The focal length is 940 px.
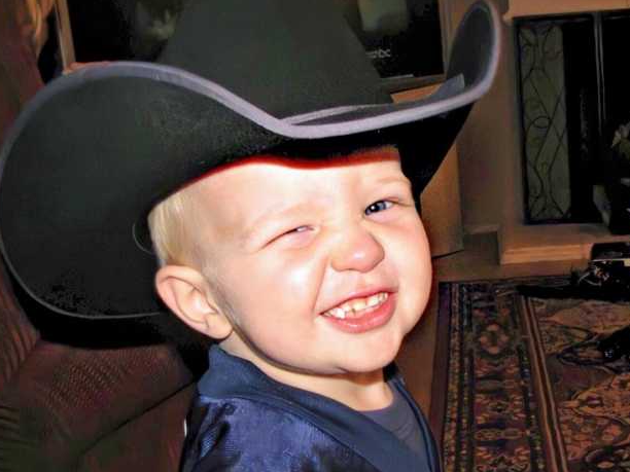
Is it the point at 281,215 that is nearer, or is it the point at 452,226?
the point at 281,215

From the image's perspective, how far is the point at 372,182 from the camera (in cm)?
77

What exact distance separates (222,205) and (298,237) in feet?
0.21

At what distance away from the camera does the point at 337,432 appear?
795mm

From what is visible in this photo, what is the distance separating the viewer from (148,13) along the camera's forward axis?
3101 mm

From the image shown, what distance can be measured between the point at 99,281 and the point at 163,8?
240 cm

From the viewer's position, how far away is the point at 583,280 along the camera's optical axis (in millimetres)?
3095

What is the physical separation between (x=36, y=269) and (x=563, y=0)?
326 cm

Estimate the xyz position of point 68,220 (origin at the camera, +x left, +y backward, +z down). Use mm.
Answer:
(200, -771, -12)

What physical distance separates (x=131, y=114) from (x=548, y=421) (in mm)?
1776

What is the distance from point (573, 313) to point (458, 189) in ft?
3.54

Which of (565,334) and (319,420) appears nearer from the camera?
(319,420)

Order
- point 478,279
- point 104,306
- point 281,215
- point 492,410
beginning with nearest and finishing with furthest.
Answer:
1. point 281,215
2. point 104,306
3. point 492,410
4. point 478,279

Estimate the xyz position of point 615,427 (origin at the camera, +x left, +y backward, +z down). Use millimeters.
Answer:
(-700, -2147, 446)

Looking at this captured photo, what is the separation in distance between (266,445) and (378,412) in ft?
0.60

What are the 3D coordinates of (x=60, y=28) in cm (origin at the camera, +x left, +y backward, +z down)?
(42, -160, -35)

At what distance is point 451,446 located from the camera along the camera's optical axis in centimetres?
213

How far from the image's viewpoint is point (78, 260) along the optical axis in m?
0.83

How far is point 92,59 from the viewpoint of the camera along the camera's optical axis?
105 inches

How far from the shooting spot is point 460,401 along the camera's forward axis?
7.82 feet

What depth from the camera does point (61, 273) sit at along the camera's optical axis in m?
0.84

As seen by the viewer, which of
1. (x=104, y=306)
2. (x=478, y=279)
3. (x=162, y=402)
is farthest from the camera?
(x=478, y=279)

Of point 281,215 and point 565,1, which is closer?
point 281,215
